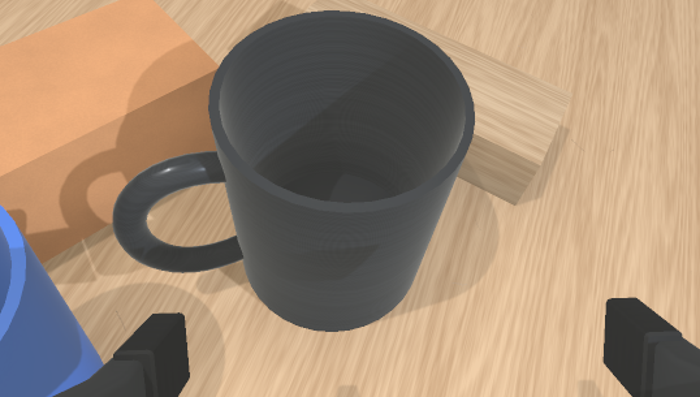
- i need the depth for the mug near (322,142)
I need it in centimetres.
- 24.0 centimetres
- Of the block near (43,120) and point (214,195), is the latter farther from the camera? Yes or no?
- Yes
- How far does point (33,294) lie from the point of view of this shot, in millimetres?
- 135 millimetres
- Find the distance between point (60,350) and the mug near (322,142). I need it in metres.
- 0.127 metres
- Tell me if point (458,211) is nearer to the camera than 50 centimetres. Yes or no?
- Yes
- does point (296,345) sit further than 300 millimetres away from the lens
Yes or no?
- No
